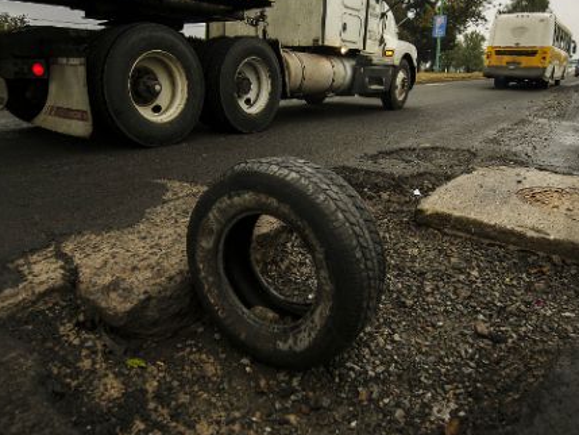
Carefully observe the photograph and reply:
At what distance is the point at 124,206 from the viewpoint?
2.55 metres

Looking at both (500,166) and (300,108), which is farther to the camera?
(300,108)

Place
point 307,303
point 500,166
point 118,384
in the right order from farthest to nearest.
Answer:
point 500,166
point 307,303
point 118,384

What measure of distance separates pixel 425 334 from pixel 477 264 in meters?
0.70

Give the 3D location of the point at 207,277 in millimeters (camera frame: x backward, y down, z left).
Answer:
(-1569, 206, 287)

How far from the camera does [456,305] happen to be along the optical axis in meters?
1.97

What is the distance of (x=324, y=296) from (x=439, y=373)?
49cm

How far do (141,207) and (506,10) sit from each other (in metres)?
67.3

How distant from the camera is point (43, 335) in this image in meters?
1.43

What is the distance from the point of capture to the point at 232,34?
21.2 feet

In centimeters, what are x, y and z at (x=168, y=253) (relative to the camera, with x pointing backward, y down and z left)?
(-187, 15, 51)

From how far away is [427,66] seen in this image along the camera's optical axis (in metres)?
41.2

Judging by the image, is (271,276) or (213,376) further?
(271,276)

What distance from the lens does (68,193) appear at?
106 inches

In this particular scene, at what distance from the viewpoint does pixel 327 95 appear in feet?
23.5

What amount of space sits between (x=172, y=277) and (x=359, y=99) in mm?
10198

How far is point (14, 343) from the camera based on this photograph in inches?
53.6

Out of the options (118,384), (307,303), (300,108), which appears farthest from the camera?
(300,108)

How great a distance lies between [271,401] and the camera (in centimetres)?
138

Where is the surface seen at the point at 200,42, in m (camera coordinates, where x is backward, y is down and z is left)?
(-5.04, -2.02, 1.02)

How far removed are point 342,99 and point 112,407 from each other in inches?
412

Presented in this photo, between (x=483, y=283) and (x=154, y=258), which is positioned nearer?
(x=154, y=258)

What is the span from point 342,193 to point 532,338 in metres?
0.92
